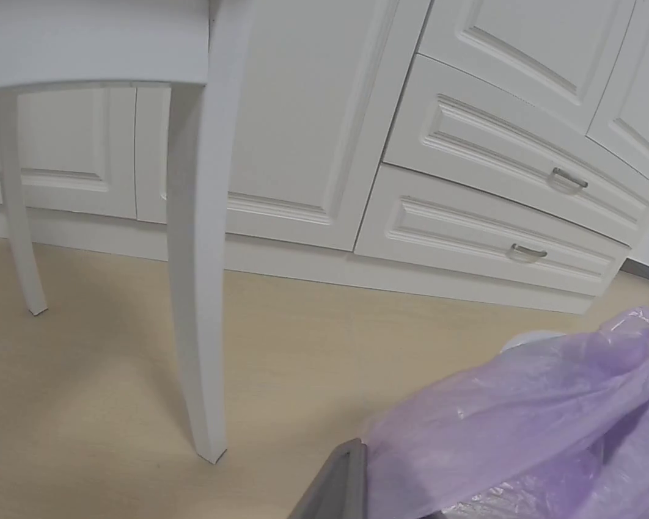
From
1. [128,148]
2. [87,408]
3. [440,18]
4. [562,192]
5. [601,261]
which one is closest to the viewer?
[87,408]

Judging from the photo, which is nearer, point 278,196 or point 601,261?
point 278,196

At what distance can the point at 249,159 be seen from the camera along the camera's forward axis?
0.500 m

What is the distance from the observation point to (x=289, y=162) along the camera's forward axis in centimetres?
50.8

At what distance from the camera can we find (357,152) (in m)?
0.504

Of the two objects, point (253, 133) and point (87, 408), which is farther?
point (253, 133)

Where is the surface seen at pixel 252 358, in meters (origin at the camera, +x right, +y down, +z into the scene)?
(-0.106, 0.140, 0.440)

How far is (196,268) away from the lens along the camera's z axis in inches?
7.07

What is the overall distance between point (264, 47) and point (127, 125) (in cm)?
24.3

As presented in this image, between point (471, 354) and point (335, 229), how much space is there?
348 millimetres

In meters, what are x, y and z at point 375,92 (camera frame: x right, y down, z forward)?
(0.073, -0.259, 0.456)

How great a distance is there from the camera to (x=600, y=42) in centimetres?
39.4

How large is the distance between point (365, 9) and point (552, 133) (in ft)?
1.318

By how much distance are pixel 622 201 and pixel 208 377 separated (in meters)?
0.909

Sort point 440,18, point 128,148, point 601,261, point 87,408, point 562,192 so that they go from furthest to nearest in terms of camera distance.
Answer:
point 601,261 > point 562,192 > point 128,148 > point 440,18 > point 87,408

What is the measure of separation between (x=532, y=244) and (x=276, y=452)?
65.7 cm

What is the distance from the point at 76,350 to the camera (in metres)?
0.371

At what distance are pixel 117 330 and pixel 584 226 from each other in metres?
0.953

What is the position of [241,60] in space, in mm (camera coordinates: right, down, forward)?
(-42, -97, 141)

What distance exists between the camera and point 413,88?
0.450m

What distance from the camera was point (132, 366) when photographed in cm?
37.7

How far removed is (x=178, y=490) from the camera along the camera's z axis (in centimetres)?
25.9

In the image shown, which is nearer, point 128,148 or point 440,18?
point 440,18
